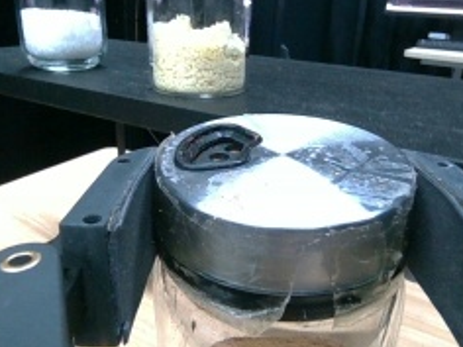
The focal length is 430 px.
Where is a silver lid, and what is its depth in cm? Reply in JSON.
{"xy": [283, 208], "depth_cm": 7.1}
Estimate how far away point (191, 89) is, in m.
0.23
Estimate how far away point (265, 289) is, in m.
0.07
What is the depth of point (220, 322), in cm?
7.3
